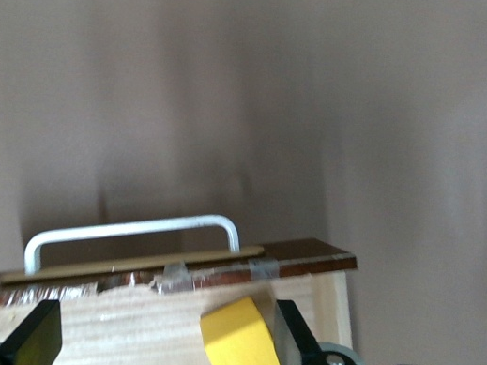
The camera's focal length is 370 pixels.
Input: Is the yellow block sitting left or right of the fingertips?
Output: Right
Input: Report the yellow block's offset above or below the gripper's aim line in the gripper's own frame.
Output: 7.6 cm down
Input: Estimate how much forward motion is left before the fingertips draw level with the handle.
Output: Roughly 17.3 cm
Input: How far does the handle sit to either side of the jaws?
Output: 1.5 cm to the left
Input: What is the depth gap between the gripper fingertips and the yellow block, along the approach direction only?
Output: Roughly 10.5 cm
